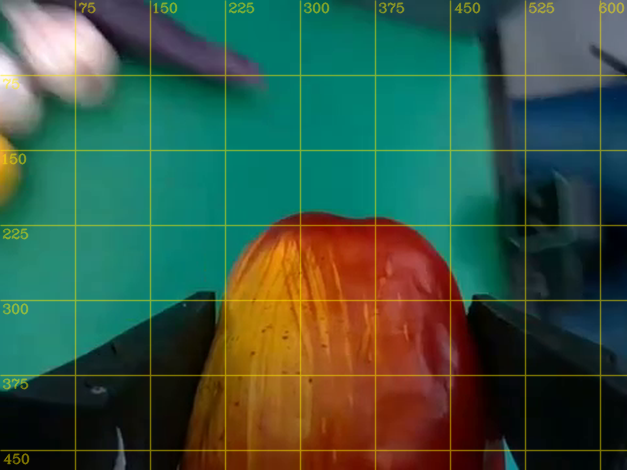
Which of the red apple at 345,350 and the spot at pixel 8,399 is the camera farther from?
red apple at 345,350
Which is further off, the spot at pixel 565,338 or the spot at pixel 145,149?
spot at pixel 145,149
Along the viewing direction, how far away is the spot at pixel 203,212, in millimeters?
251
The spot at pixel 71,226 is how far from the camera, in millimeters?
227
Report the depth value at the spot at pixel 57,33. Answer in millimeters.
211
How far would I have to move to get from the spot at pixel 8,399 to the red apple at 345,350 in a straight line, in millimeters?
54
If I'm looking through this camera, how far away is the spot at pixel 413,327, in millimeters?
86
